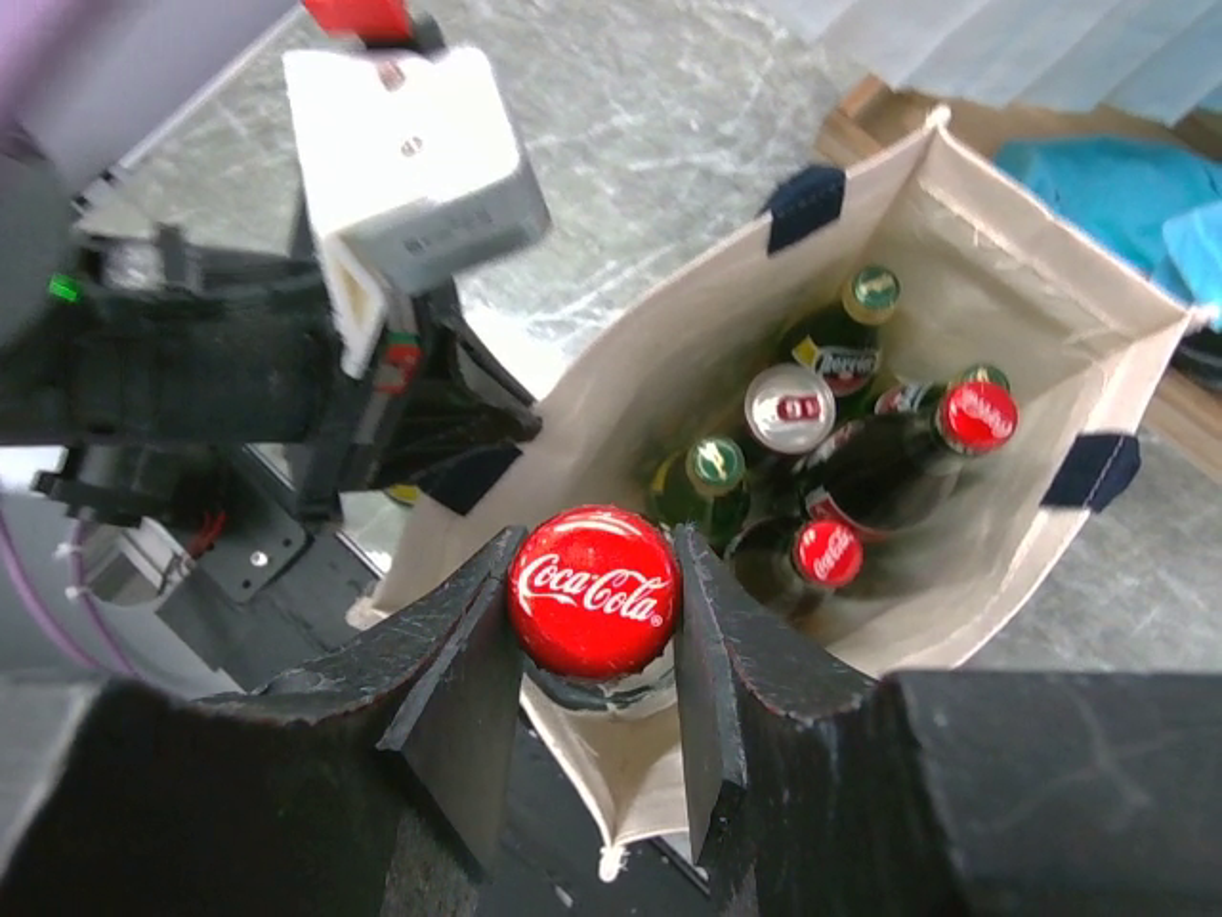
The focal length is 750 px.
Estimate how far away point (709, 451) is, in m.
0.370
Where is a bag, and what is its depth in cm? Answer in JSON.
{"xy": [1007, 287], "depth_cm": 35.4}
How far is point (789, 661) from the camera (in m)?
0.083
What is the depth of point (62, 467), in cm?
41.0
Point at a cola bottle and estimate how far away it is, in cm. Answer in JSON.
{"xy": [833, 342], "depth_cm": 43.4}
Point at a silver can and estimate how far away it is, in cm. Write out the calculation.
Pixel: (791, 402)
Endpoints: (745, 408), (835, 408)
Apparent size = 835 - 745 = 90 px
Real size ~ 5.2 cm
Depth = focal length * real size / apparent size = 750 * 5.2 / 90 = 43.3 cm
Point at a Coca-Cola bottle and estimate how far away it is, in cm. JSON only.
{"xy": [884, 469], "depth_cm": 33.8}
